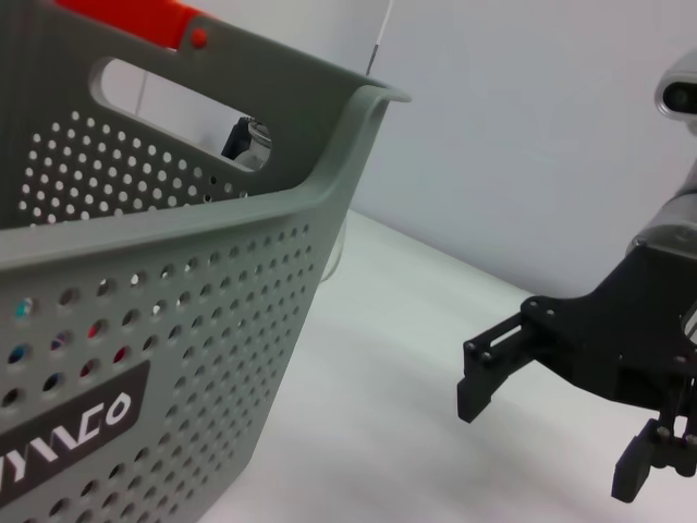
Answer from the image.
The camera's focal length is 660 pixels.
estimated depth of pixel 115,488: 0.191 m.
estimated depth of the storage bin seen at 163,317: 0.170 m.
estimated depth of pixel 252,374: 0.254 m.
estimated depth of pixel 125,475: 0.193 m.
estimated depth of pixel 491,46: 0.794 m.
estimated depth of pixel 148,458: 0.201 m.
